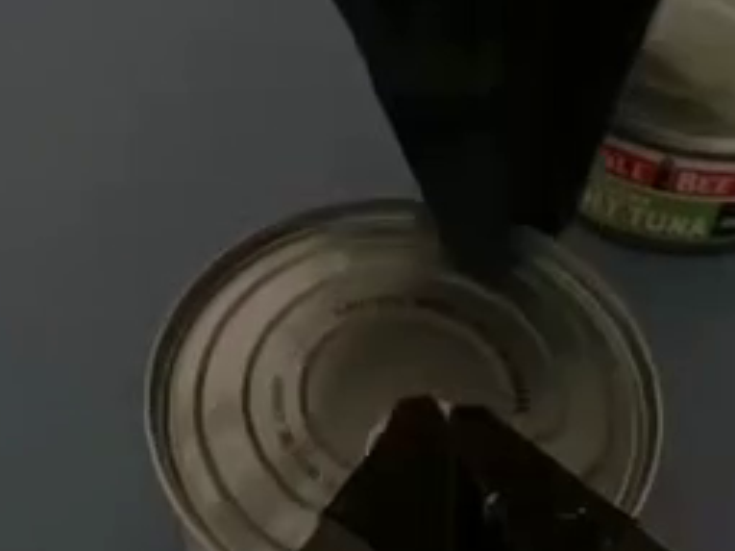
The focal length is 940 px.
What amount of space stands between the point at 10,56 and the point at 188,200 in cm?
8.1

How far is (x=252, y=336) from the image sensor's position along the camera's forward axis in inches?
6.40

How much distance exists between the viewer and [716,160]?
203mm

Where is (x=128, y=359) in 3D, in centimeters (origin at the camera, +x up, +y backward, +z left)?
(-1.8, -20.1, 5.1)

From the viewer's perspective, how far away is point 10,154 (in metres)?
0.241

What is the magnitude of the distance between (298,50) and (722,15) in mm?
116

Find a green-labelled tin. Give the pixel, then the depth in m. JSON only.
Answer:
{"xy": [730, 53], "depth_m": 0.226}

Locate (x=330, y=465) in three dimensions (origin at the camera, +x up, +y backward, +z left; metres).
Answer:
(-0.030, -0.148, 0.006)

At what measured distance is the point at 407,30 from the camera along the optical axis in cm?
15.9

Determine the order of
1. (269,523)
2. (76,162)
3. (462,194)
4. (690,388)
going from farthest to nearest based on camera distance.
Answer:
(76,162) → (690,388) → (462,194) → (269,523)

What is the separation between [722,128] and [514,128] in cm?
7.3

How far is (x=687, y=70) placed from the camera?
0.221 metres

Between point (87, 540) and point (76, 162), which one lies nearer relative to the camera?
point (87, 540)

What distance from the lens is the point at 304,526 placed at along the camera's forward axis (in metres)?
0.142

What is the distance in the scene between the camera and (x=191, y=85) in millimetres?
261

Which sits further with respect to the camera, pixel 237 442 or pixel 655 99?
pixel 655 99

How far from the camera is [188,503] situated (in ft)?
0.474

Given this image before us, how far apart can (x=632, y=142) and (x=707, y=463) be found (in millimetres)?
70
